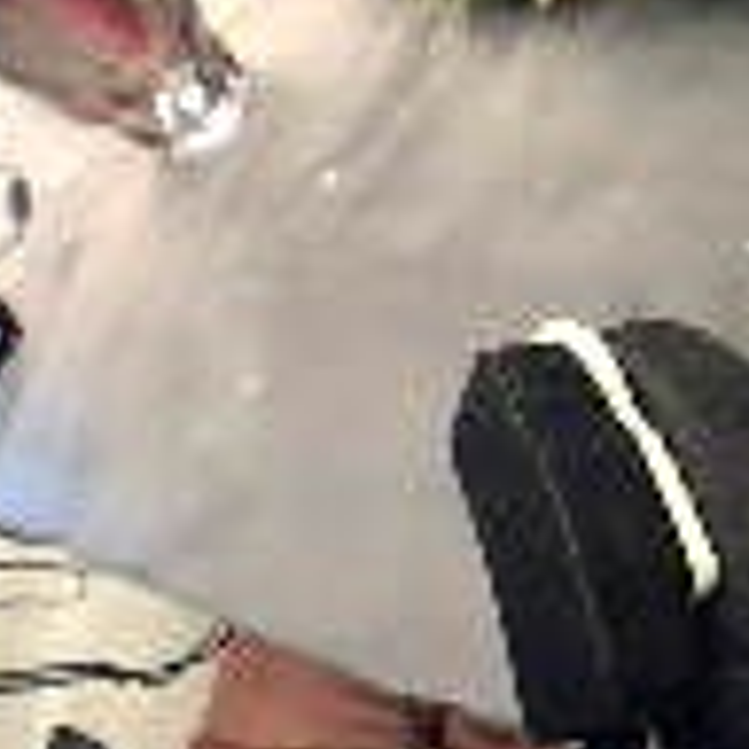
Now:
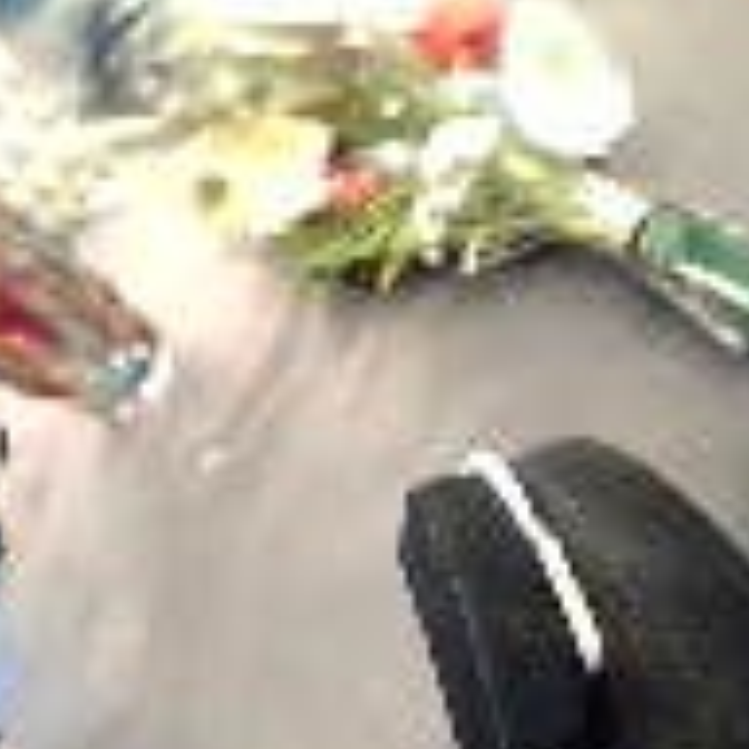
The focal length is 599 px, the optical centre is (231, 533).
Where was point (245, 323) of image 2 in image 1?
[360, 40]
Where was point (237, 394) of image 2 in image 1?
[359, 107]
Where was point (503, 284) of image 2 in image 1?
[684, 13]
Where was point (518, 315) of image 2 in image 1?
[702, 46]
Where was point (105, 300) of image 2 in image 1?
[186, 11]
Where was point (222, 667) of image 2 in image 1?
[383, 406]
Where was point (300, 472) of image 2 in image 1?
[466, 180]
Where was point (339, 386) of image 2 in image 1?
[504, 92]
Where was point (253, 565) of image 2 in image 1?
[414, 286]
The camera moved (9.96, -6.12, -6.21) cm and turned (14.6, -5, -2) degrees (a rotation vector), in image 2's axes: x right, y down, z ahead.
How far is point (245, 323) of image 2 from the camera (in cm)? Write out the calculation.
In image 1: (360, 40)
Lens distortion: too large to triangulate
Depth ≈ 40.3 cm
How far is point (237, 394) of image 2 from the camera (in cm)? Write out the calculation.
In image 1: (359, 107)
Lens distortion: too large to triangulate
Depth ≈ 38.8 cm
